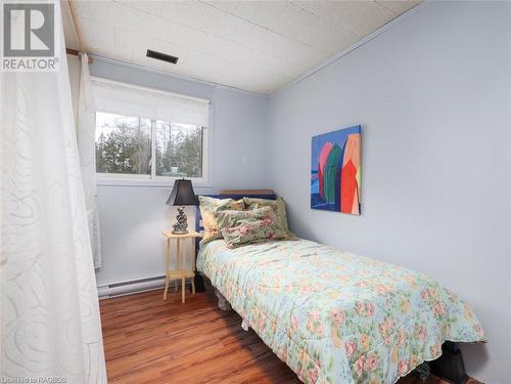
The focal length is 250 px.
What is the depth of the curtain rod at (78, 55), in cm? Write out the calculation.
Opposite edges: (65, 49), (93, 60)
True size ≈ 28.4 cm
Size in the image = √((93 − 65)² + (60 − 49)²) = 30 px
Distance from the camera = focal length × true size / size in the image = 250 × 28.4 / 30 = 236.7 cm
